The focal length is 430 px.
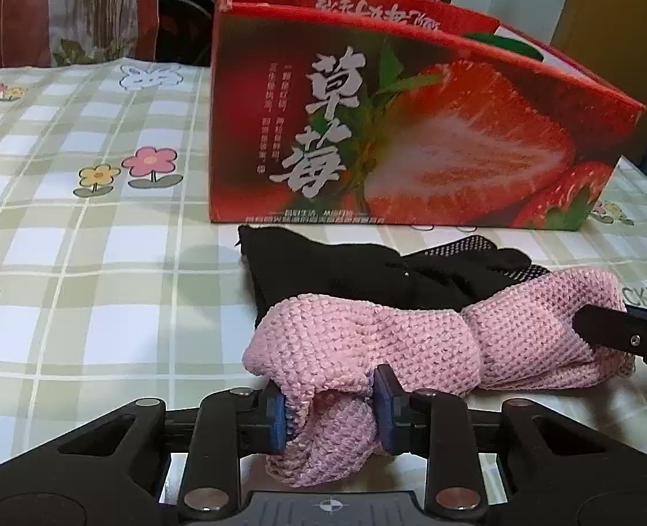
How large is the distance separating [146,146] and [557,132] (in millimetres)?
302

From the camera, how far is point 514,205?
0.29 m

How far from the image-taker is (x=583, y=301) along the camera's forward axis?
0.19 metres

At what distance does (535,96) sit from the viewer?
227 millimetres

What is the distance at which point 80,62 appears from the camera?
64.7 cm

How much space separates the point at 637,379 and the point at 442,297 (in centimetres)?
15.4

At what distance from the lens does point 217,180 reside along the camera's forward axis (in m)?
0.23

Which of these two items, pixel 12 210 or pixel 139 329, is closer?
pixel 139 329

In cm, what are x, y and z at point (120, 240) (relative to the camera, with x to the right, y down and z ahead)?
(-11.8, -1.4, 23.0)

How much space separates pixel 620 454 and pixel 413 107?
203 mm

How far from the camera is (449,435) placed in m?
0.08

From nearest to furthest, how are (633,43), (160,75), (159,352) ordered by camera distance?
(159,352) → (160,75) → (633,43)

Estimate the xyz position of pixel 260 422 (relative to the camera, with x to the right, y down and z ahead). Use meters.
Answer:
(-0.015, 0.039, 0.098)

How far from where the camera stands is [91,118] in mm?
327

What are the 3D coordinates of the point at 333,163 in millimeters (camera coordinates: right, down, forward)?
(6, -57, 239)

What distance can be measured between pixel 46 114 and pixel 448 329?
0.39 m

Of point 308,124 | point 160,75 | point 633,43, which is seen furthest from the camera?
point 633,43

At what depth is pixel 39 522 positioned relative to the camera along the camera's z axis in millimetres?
45

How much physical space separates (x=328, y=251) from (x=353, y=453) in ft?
0.33

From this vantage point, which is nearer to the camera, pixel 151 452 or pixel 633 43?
pixel 151 452

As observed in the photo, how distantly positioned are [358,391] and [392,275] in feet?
0.27

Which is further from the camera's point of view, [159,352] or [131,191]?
[131,191]

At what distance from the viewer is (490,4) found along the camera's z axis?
1093 mm
